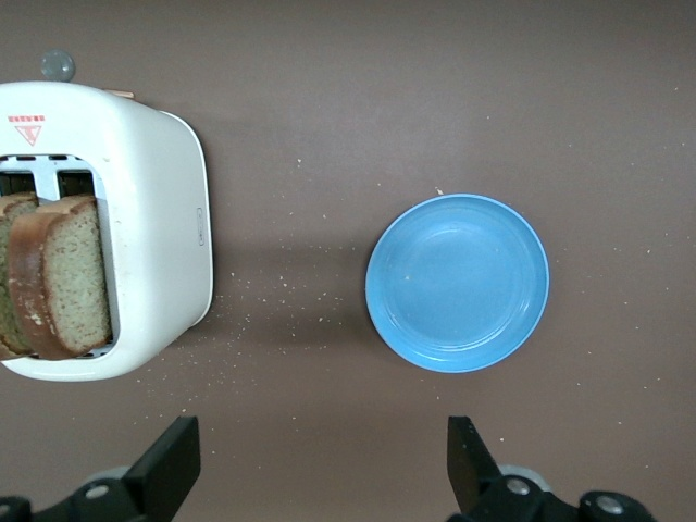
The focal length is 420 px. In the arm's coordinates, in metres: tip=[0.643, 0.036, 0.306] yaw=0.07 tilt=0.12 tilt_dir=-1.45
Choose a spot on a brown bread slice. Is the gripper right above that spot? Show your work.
Brown bread slice: at (54, 252)
Where the gripper would land: (340, 263)
Error right in the picture: about -0.170 m
Error up in the picture: about 0.053 m
Picture right, in the arm's axes = (cos(yaw), sin(yaw)) = (cos(0.07), sin(0.07)) = (0.998, 0.070)
Picture up, in the arm's axes = (-sin(yaw), cos(yaw)) = (-0.070, 0.998)
Move = error right * picture right + error up * picture up = -0.170 * (0.998, 0.070) + 0.053 * (-0.070, 0.998) = (-0.173, 0.041) m
Target = tip + move = (0.643, 0.036) + (-0.173, 0.041) = (0.470, 0.077) m
Length of the move = sqrt((-0.173)^2 + 0.041^2) = 0.178 m
Lined up (within 0.02 m)? 0.178 >= 0.02, so no
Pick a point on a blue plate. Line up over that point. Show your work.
Blue plate: at (458, 282)
Where the gripper would land: (340, 263)
Error right in the picture: about 0.132 m
Error up in the picture: about -0.023 m
Picture right, in the arm's axes = (cos(yaw), sin(yaw)) = (cos(0.07), sin(0.07)) = (0.998, 0.070)
Picture up, in the arm's axes = (-sin(yaw), cos(yaw)) = (-0.070, 0.998)
Move = error right * picture right + error up * picture up = 0.132 * (0.998, 0.070) + (-0.023) * (-0.070, 0.998) = (0.133, -0.014) m
Target = tip + move = (0.643, 0.036) + (0.133, -0.014) = (0.776, 0.022) m
Length of the move = sqrt(0.133^2 + (-0.014)^2) = 0.134 m
Lined up to begin with (within 0.02 m)? 0.134 >= 0.02, so no
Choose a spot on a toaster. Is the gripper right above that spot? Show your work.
Toaster: at (73, 138)
Where the gripper would land: (340, 263)
Error right in the picture: about -0.177 m
Error up in the picture: about 0.125 m
Picture right, in the arm's axes = (cos(yaw), sin(yaw)) = (cos(0.07), sin(0.07)) = (0.998, 0.070)
Picture up, in the arm's axes = (-sin(yaw), cos(yaw)) = (-0.070, 0.998)
Move = error right * picture right + error up * picture up = -0.177 * (0.998, 0.070) + 0.125 * (-0.070, 0.998) = (-0.185, 0.112) m
Target = tip + move = (0.643, 0.036) + (-0.185, 0.112) = (0.458, 0.148) m
Length of the move = sqrt((-0.185)^2 + 0.112^2) = 0.216 m
Lined up (within 0.02 m)? 0.216 >= 0.02, so no
